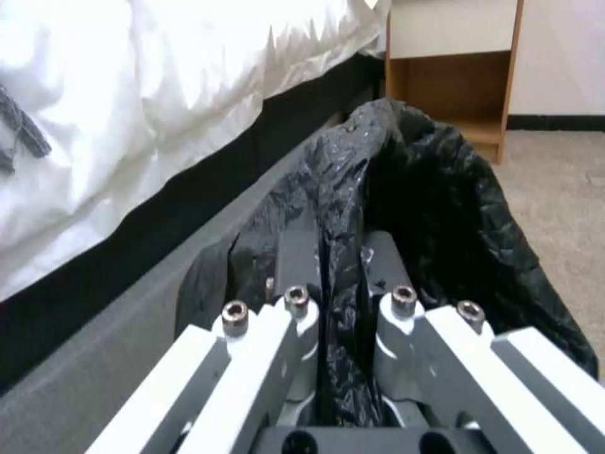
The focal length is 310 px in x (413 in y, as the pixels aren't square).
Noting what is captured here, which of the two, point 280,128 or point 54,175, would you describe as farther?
point 280,128

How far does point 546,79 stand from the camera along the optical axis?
1155 millimetres

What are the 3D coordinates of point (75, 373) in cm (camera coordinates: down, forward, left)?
(13.5, 37.0, 27.6)

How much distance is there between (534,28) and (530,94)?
0.179 meters

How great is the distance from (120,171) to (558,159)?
1.256 m

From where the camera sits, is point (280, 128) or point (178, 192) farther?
point (280, 128)

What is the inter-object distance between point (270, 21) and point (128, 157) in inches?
12.08

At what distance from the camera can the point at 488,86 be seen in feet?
3.865

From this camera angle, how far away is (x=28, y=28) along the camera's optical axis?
0.277 meters

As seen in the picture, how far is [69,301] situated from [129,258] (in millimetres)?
79

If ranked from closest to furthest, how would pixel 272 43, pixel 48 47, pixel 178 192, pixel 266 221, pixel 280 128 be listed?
pixel 266 221, pixel 48 47, pixel 178 192, pixel 272 43, pixel 280 128

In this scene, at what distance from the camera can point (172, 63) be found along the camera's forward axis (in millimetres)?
389

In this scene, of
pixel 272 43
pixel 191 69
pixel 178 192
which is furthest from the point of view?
pixel 272 43

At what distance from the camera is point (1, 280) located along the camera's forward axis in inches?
11.21

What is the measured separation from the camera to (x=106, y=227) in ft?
1.175

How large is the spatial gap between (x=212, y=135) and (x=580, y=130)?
138.3 cm

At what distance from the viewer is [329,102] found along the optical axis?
924mm

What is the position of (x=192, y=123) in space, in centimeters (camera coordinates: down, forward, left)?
(-10.7, 43.1, 15.5)

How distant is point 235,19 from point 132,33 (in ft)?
0.542

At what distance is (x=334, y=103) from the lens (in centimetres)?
96.3

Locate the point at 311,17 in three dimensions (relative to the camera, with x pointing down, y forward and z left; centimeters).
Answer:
(-33.9, 67.0, -1.8)

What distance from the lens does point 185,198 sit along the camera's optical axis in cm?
49.1

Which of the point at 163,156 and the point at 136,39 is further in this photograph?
the point at 163,156
